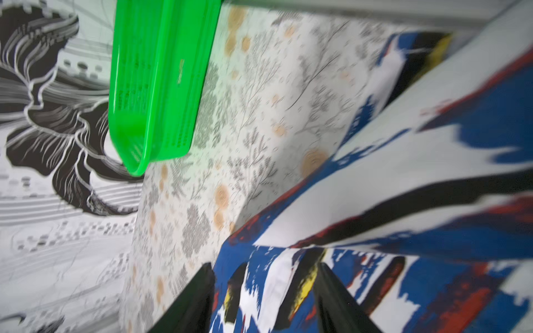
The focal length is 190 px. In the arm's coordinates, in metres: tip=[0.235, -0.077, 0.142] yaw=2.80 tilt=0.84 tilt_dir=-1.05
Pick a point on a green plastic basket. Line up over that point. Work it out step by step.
Green plastic basket: at (155, 86)
Where the gripper would land: (346, 224)
Error right in the image ≈ -0.233 m
Error up in the image ≈ 0.166 m
Image right, in the arm's axes = (cos(yaw), sin(yaw)) = (cos(2.80), sin(2.80)) = (-0.942, 0.335)
Image up, in the arm's axes = (-sin(yaw), cos(yaw)) = (-0.335, -0.942)
Move = error right * image right + error up * image up = -0.233 * (-0.942, 0.335) + 0.166 * (-0.335, -0.942) = (0.164, -0.234) m
Goal = tip + move = (0.235, -0.077) + (0.164, -0.234) = (0.399, -0.311) m
Length of the move = sqrt(0.164^2 + (-0.234)^2) = 0.286 m
Lined up to begin with (within 0.02 m)? 0.286 >= 0.02, so no
